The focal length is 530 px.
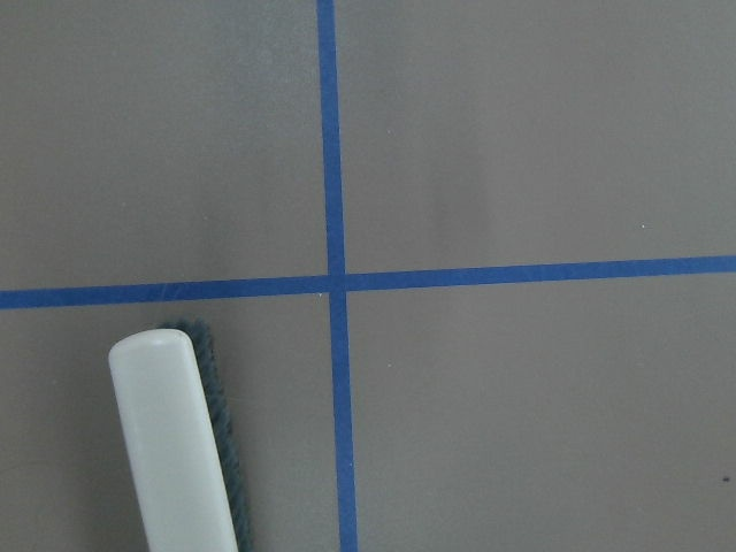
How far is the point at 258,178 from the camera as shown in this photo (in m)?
0.297

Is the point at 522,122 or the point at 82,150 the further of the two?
the point at 522,122

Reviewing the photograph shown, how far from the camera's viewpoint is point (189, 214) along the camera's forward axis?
29.3cm

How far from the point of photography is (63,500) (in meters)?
0.285

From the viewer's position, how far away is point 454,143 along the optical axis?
30.7 centimetres

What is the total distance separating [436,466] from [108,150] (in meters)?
0.253

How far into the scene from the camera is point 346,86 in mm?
302

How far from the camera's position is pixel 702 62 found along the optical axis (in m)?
0.321

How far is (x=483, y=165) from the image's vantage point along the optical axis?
1.010 feet

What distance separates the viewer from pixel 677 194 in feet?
1.044

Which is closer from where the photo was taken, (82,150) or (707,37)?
(82,150)

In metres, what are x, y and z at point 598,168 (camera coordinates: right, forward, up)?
(0.135, 0.314, 0.063)

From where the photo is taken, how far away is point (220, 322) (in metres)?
0.294

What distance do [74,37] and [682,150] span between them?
355 mm

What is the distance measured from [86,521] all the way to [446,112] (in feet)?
0.988

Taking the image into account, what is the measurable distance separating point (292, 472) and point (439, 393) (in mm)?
93

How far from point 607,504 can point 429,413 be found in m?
0.119

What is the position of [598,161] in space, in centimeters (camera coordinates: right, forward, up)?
(13.5, 31.4, 6.7)

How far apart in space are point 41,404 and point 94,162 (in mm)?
133

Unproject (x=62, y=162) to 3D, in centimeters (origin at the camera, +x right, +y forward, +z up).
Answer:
(-16.6, 28.7, 6.0)
